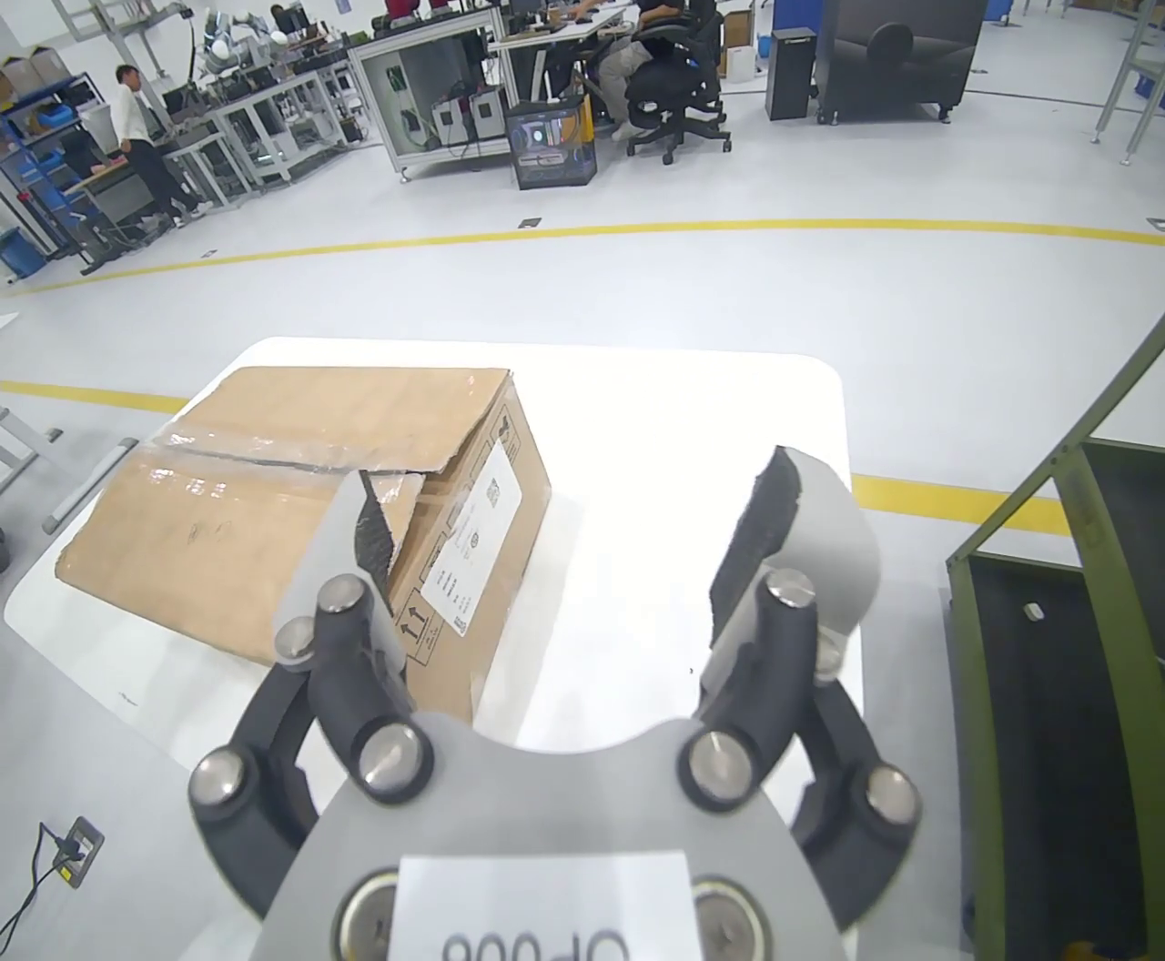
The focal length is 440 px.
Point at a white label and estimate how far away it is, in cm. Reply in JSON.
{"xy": [455, 585], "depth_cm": 29.6}
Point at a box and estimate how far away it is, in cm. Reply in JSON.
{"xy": [200, 531], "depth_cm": 29.4}
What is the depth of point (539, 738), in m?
0.325
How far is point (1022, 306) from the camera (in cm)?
141.5
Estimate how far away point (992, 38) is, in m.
3.561
